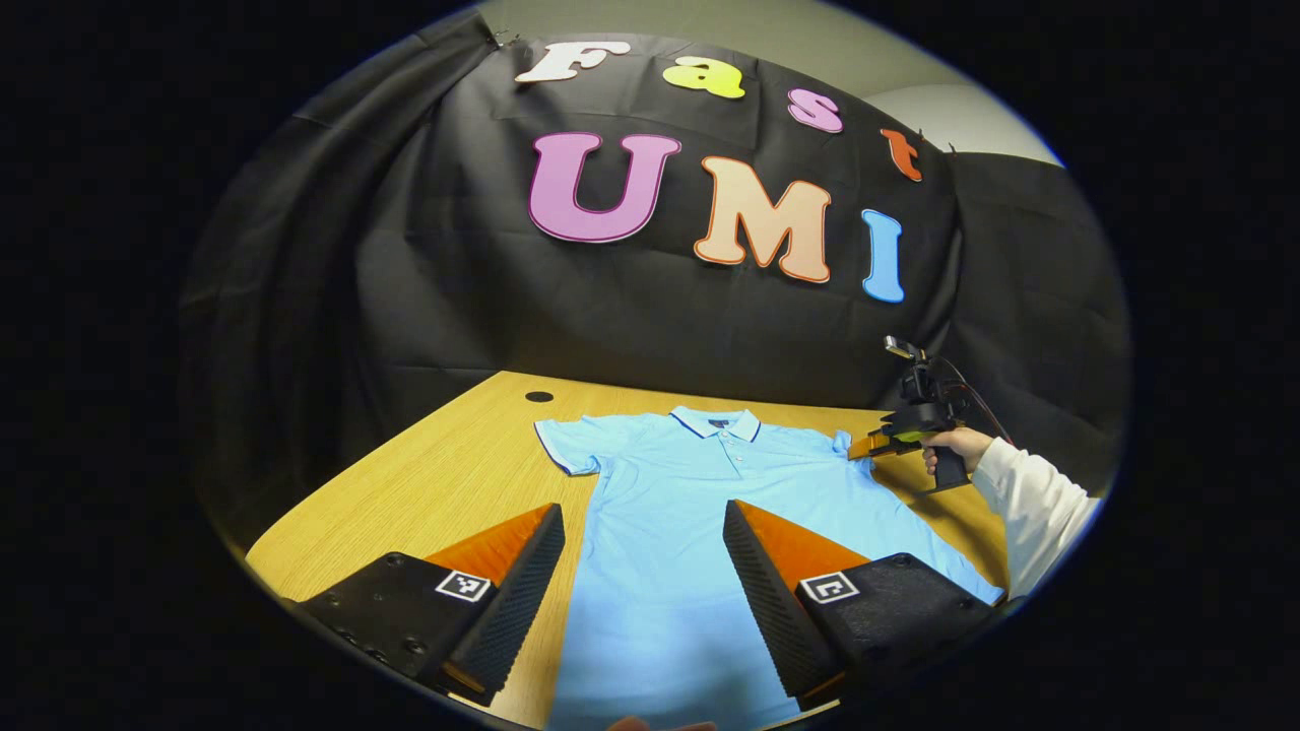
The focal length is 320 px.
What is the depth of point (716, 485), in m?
0.37
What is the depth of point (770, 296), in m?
0.66
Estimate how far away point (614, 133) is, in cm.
55.6
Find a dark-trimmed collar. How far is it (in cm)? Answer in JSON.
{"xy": [742, 422], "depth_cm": 56.3}
